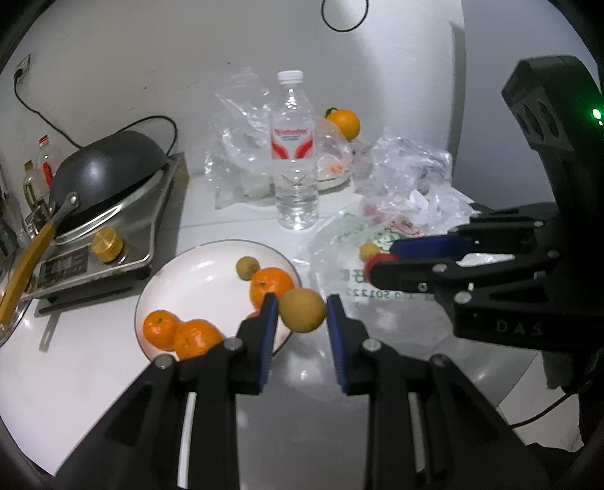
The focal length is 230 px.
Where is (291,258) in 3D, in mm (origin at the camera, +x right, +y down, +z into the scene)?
(-11, 19, 297)

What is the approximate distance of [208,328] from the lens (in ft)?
0.547

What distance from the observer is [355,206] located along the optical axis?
30.9 cm

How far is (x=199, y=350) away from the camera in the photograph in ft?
0.494

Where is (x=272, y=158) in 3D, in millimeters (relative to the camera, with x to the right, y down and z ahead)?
(-37, -113, 293)

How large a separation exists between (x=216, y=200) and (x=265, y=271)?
0.260m

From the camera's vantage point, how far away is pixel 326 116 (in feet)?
1.831

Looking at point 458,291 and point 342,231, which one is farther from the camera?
point 342,231

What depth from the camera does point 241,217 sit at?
1.264ft

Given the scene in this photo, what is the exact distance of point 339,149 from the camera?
1.386 feet

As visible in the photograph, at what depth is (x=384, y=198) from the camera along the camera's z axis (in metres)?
0.315

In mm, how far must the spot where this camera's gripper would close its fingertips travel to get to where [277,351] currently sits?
62

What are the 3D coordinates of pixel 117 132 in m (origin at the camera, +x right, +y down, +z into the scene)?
(-0.475, -0.291, 0.409)

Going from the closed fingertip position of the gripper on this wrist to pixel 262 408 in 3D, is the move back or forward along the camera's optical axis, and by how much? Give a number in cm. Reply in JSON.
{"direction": "forward", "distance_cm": 2.0}

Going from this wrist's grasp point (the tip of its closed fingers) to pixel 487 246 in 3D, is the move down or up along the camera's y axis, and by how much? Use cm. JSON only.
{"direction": "up", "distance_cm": 3.3}

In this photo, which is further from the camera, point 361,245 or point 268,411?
point 361,245

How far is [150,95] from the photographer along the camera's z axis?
409 millimetres

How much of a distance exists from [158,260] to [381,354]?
0.332m

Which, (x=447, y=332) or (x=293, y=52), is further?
(x=293, y=52)

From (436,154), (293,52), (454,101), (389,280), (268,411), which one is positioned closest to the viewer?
(389,280)

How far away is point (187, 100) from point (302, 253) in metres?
0.505

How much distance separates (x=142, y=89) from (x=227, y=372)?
668mm

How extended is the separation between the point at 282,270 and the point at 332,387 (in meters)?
0.117

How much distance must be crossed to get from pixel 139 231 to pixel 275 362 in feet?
0.703

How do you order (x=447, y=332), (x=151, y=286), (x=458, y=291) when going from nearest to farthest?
(x=458, y=291), (x=447, y=332), (x=151, y=286)

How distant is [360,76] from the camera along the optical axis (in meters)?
0.542

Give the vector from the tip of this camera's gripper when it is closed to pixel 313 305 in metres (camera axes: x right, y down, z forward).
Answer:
(0.007, -0.004, -0.018)
